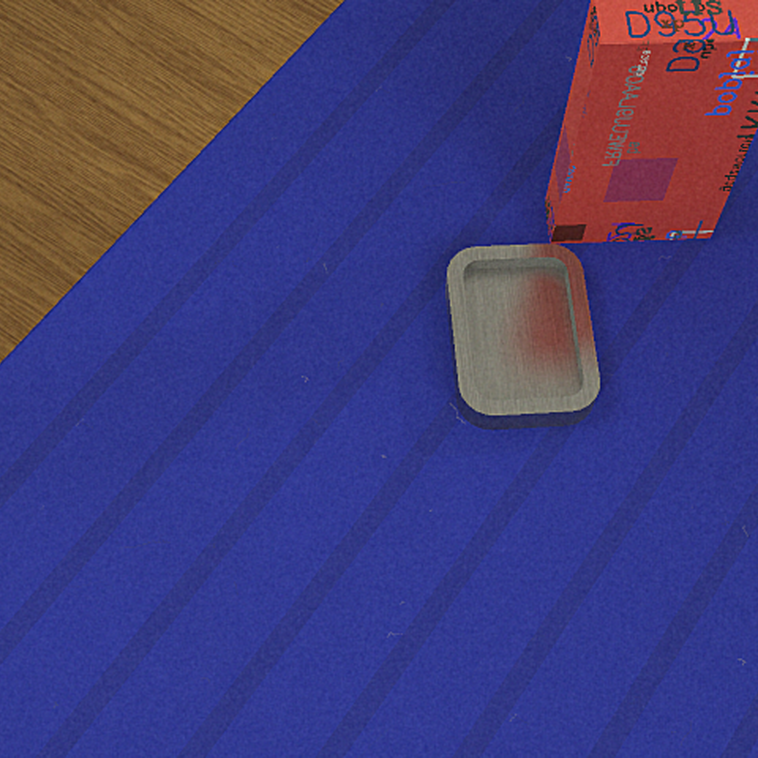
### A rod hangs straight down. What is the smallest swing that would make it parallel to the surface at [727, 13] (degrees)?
about 90°

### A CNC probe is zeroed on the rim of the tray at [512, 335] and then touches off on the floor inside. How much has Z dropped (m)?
about 0.008 metres

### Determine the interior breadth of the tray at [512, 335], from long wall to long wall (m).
about 0.048 metres

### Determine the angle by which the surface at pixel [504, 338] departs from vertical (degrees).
about 90°

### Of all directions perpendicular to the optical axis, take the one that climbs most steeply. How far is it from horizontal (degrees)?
about 27°

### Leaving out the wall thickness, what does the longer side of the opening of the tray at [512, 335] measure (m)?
about 0.071 metres

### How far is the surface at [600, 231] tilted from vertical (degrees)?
about 0°

